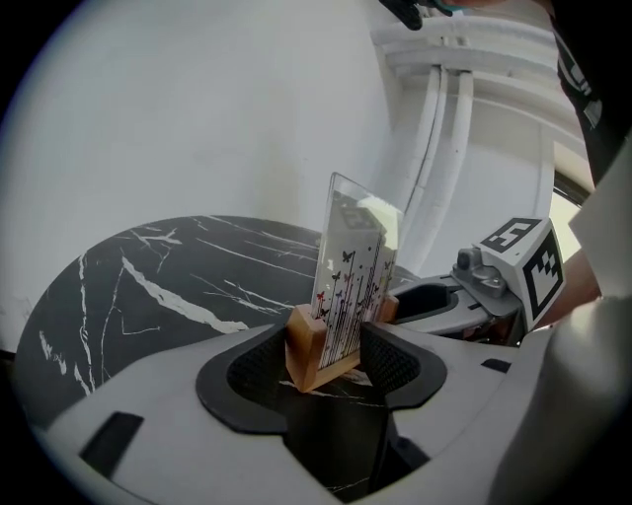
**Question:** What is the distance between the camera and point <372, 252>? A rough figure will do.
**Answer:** Around 11 cm.

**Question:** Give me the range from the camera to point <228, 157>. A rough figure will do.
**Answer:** That's 38 cm.

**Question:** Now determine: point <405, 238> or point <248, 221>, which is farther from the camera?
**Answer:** Point <405, 238> lies farther out.

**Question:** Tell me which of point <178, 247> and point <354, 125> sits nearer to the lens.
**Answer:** Pretty sure it's point <178, 247>.

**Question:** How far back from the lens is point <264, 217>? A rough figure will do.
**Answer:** It's 55 cm away.

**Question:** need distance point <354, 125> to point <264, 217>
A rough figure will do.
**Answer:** Just about 66 cm.

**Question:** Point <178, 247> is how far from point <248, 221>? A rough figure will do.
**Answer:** It comes to 28 cm.

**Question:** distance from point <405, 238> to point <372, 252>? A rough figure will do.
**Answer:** Around 72 cm.

